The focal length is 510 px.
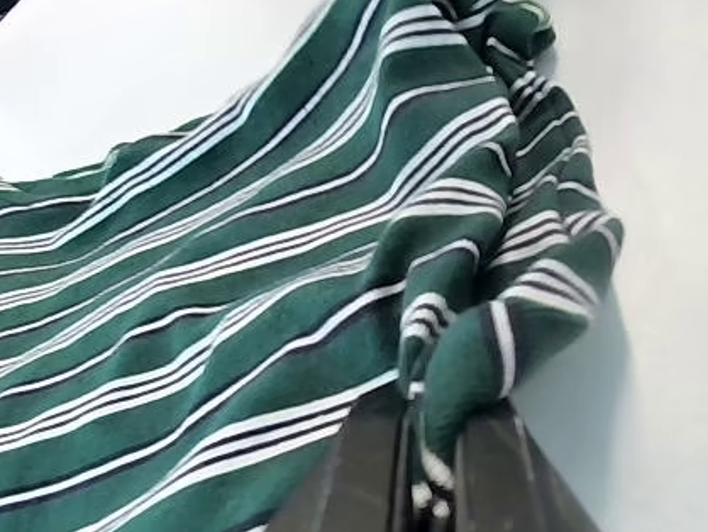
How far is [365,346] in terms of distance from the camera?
0.11 metres

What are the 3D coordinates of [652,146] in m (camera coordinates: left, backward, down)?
(-0.094, -0.158, -0.038)

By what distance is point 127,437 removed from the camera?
0.518 ft

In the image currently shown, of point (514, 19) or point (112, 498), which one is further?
point (514, 19)

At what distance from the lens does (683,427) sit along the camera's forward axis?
10.6cm

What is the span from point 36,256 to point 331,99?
0.547ft

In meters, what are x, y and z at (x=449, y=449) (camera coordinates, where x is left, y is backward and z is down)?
(-0.014, -0.070, 0.026)

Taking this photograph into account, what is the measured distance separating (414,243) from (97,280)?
6.81 inches

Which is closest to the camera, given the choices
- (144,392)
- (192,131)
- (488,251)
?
(488,251)

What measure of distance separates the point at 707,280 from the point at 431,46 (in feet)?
0.39

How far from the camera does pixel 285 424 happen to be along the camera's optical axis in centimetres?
11.3

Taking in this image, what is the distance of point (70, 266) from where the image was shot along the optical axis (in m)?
0.26

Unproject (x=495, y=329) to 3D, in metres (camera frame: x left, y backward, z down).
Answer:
(-0.021, -0.075, 0.009)

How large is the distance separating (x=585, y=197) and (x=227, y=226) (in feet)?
0.43

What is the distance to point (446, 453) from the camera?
0.230 ft

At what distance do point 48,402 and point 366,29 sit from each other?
176 millimetres

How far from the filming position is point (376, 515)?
5.9 cm

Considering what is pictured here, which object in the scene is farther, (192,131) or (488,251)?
(192,131)

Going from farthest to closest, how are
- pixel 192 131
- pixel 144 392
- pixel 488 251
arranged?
pixel 192 131 > pixel 144 392 > pixel 488 251

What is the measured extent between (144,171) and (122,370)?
0.360 ft

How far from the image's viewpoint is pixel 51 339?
0.22 metres

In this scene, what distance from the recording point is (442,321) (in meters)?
0.09
